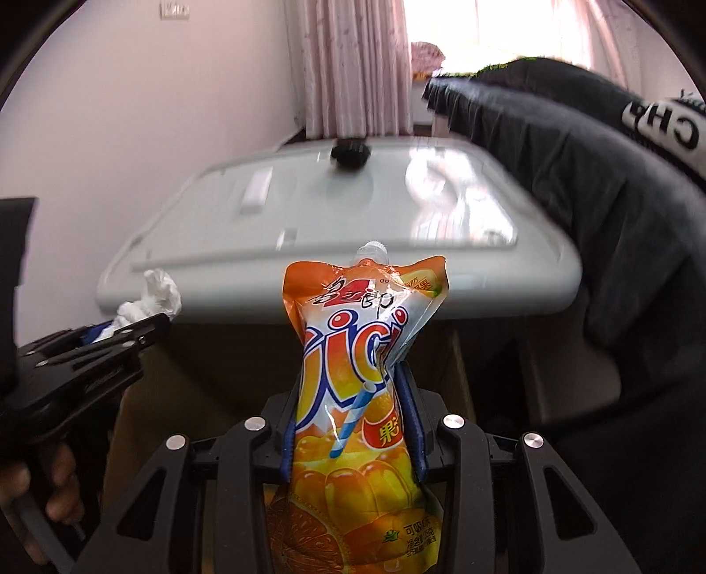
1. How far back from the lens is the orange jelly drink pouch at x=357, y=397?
It's roughly 81 millimeters from the lens.
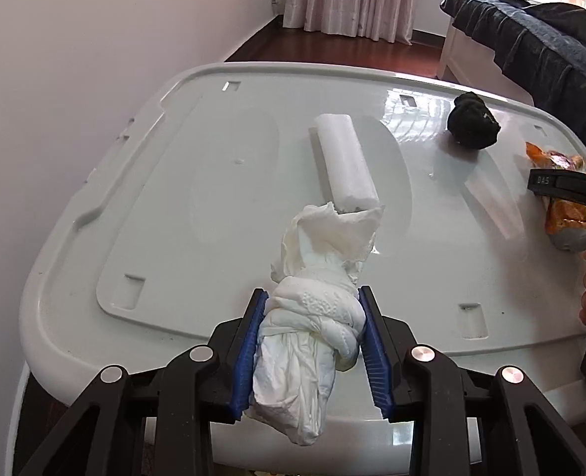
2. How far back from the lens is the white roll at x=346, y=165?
It's roughly 238 millimeters from the lens.
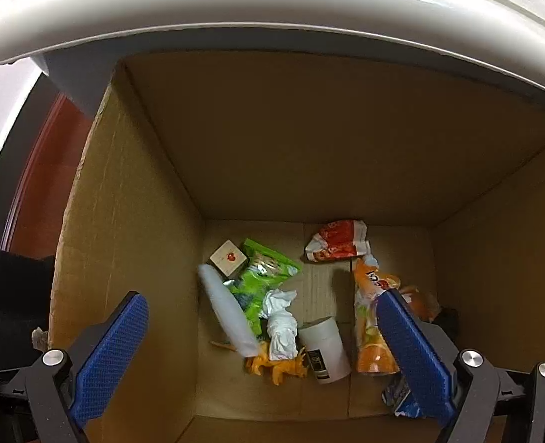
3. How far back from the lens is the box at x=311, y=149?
It's roughly 262 millimeters from the lens.
